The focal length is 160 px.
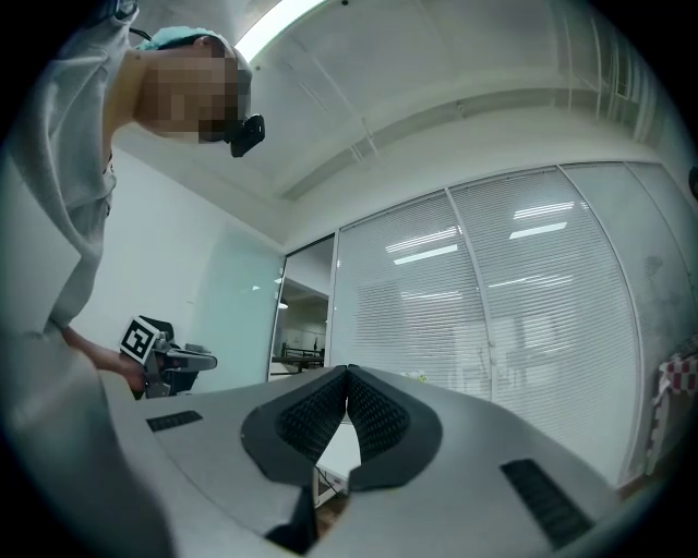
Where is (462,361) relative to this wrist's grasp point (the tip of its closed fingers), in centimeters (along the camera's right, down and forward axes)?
(64.6, 40.0, 64.7)

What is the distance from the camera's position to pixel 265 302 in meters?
1.807

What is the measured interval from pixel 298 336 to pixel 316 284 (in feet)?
2.586

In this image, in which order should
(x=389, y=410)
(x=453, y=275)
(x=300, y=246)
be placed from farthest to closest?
(x=300, y=246), (x=453, y=275), (x=389, y=410)

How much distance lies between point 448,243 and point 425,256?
7.43 inches

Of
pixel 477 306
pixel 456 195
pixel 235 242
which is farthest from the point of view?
pixel 235 242

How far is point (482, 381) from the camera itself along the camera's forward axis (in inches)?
25.57

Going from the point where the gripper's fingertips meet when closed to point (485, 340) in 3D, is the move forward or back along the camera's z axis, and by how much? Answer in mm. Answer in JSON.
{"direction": "forward", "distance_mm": 613}

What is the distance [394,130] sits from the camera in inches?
65.86

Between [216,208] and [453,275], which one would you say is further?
[216,208]

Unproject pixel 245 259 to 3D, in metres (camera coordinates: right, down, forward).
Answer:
(-1.182, -0.235, 1.709)

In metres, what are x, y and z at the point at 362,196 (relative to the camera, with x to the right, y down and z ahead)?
(0.157, -0.930, 1.705)

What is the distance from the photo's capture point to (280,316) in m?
2.109

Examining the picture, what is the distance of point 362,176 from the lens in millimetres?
1865

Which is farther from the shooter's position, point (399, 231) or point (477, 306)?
point (399, 231)

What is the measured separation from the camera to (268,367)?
1629 mm

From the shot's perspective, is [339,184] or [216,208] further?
[339,184]

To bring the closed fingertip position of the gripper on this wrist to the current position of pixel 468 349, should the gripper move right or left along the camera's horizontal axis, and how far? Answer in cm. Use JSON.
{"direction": "right", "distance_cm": 67.9}

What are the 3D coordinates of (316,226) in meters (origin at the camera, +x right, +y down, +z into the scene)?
(-0.396, -0.678, 1.978)

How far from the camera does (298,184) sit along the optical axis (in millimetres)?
2402

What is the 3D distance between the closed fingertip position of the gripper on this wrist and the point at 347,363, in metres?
1.167

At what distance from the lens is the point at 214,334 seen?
1.271 metres

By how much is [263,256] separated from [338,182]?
4.725 feet

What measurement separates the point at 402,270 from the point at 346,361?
31.04 inches

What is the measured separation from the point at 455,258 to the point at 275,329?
6.390ft

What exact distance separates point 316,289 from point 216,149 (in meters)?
2.623

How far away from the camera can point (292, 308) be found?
2.245 metres
